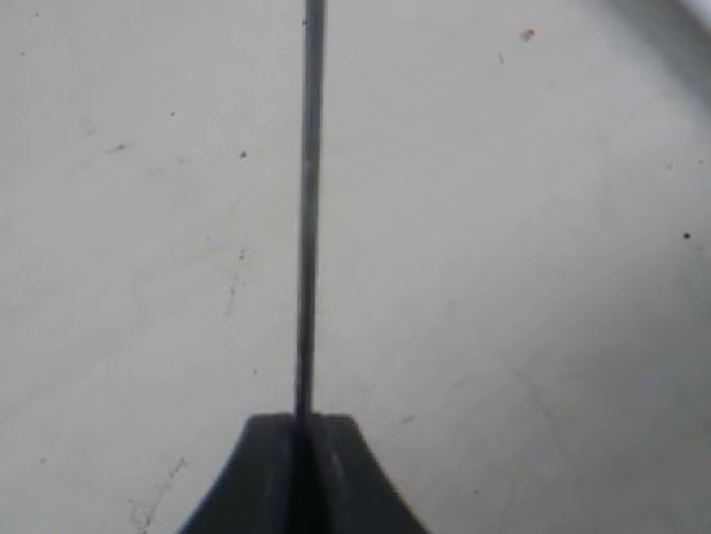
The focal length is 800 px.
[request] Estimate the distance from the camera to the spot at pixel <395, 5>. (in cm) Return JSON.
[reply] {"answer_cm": 27.5}
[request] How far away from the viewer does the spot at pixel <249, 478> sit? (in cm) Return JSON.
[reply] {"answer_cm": 9.4}
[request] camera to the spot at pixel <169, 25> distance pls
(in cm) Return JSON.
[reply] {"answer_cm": 28.3}
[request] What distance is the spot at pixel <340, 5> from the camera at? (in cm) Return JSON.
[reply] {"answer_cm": 27.7}
